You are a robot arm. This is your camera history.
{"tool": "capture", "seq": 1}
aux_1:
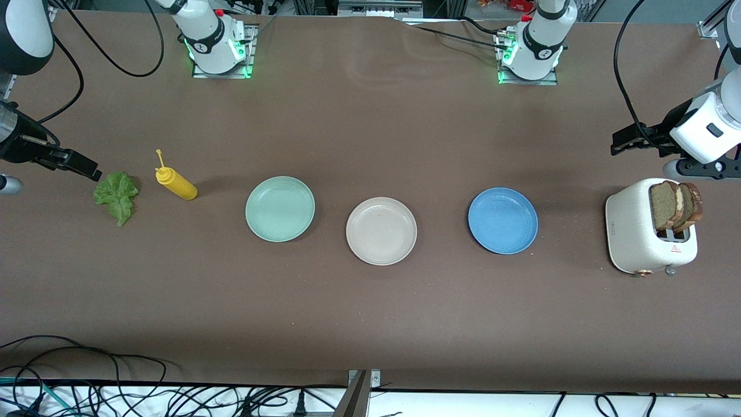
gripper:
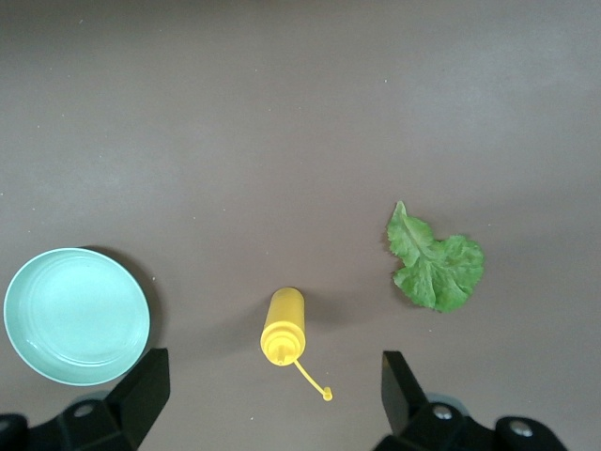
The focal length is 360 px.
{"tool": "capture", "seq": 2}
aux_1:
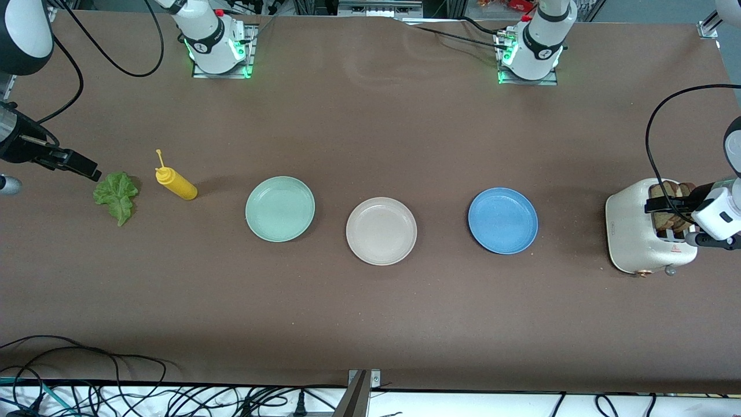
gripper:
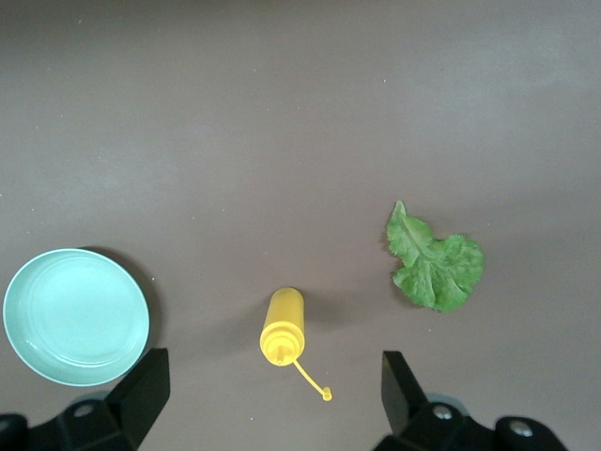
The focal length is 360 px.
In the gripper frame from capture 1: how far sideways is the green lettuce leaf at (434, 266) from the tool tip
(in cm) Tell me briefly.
Estimate: 19.8 centimeters to the right.

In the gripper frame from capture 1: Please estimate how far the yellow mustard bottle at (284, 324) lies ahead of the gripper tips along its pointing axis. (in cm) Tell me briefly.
Roughly 21.4 centimeters ahead of the tips.

